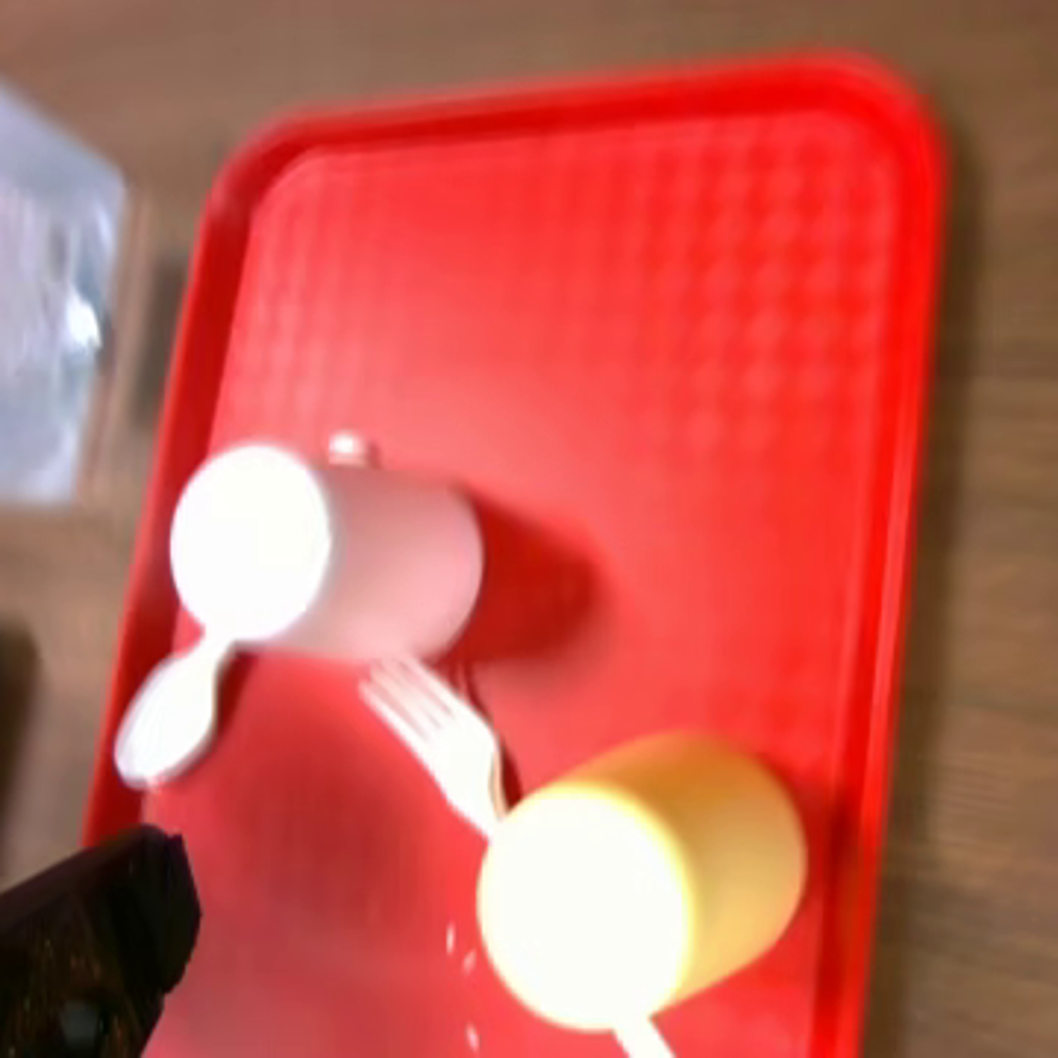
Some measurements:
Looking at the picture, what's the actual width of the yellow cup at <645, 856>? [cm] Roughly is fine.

6

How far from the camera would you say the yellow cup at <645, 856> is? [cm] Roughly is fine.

22

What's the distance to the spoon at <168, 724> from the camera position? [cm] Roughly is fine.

37

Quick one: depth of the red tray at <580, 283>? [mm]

347

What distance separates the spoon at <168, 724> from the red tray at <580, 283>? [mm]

234

